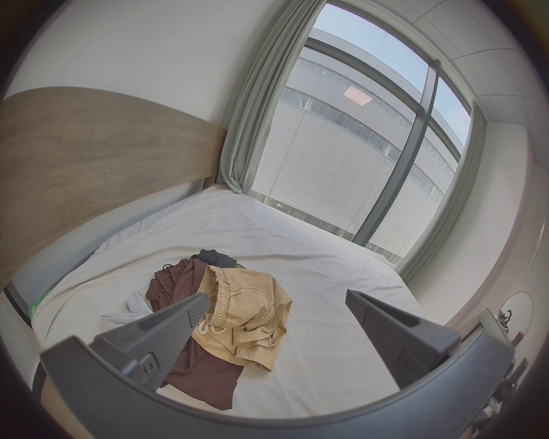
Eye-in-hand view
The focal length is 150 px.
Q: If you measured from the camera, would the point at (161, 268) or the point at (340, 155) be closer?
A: The point at (161, 268)
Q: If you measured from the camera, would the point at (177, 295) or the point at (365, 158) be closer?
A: The point at (177, 295)
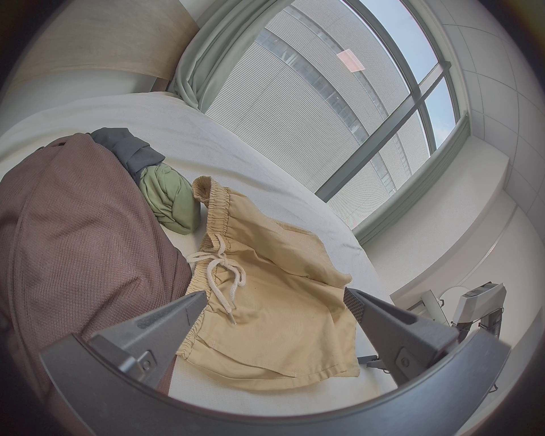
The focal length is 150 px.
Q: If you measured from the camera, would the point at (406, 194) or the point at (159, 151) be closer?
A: The point at (159, 151)
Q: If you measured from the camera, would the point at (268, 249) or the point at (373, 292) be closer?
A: The point at (268, 249)
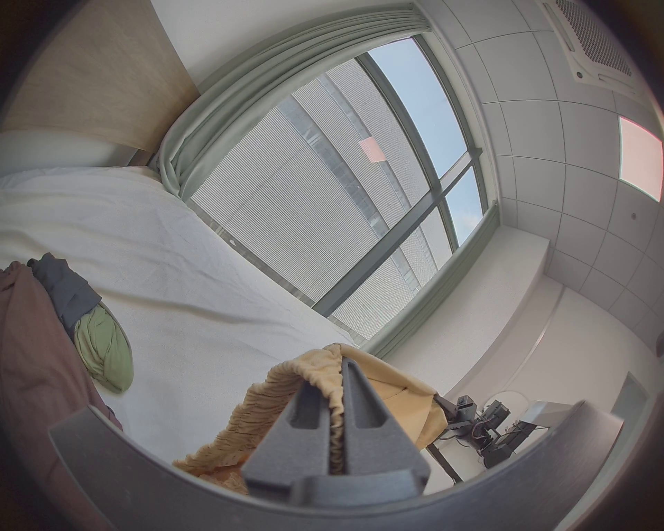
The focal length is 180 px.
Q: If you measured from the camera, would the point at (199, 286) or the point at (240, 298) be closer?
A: The point at (199, 286)
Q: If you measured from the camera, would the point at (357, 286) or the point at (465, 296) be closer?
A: The point at (357, 286)
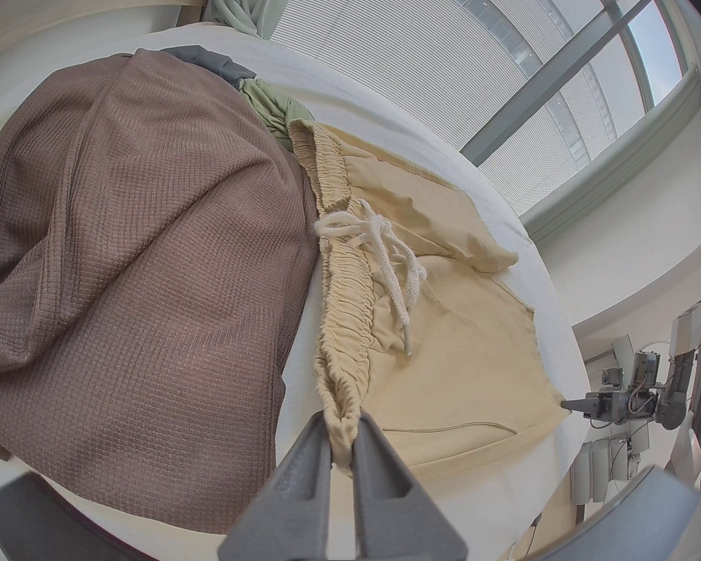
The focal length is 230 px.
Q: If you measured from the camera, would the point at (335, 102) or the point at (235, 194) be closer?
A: The point at (235, 194)
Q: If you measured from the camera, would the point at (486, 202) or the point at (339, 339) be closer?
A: The point at (339, 339)
